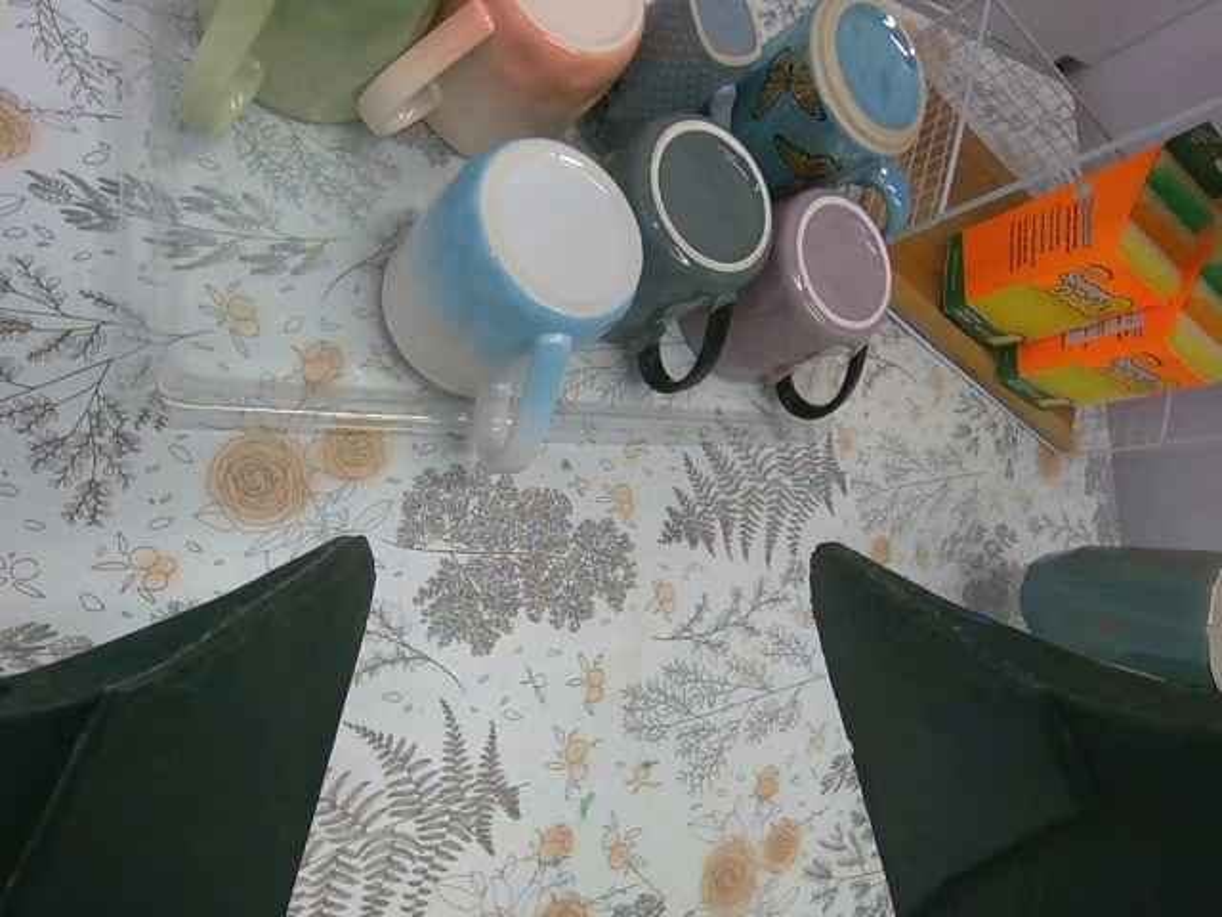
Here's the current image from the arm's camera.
To place the purple mug at (816, 300) at the green mug at (308, 56), the robot would have to move it horizontally to the left in the image.
In order to be centred horizontally, the blue butterfly mug at (829, 106) would have to be shifted to the left.
The horizontal direction the blue butterfly mug at (829, 106) must move in the image to reach the pink mug at (503, 71) is left.
Left/right direction to push the light blue mug at (516, 268) to the purple mug at (816, 300): right.
